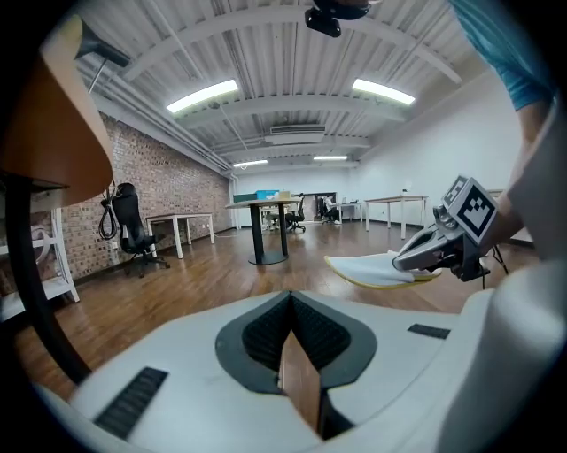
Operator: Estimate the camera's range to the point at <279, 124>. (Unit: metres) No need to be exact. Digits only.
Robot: 3.20
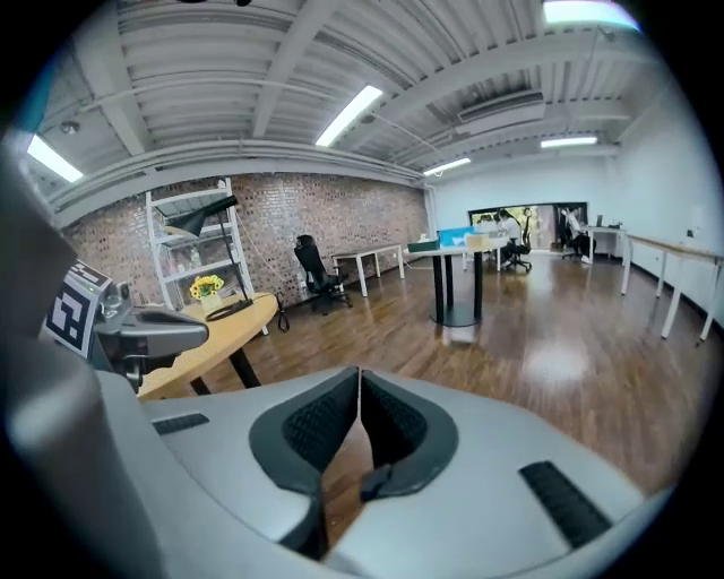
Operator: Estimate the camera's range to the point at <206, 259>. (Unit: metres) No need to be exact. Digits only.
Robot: 2.00
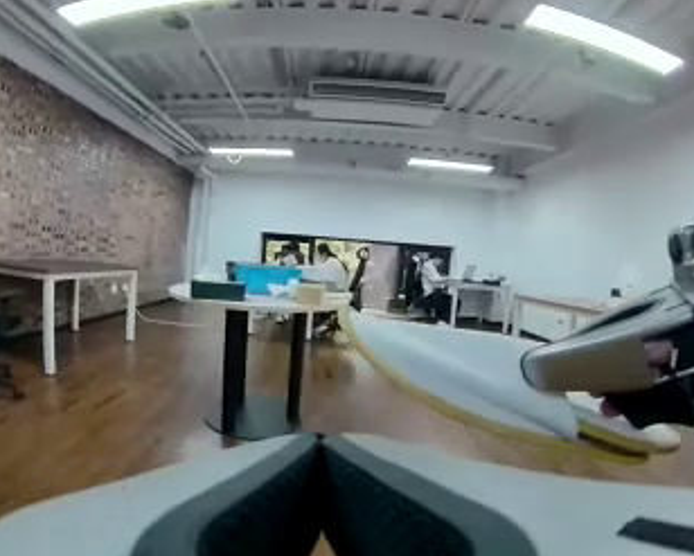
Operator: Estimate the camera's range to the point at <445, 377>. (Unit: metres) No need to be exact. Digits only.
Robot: 0.20
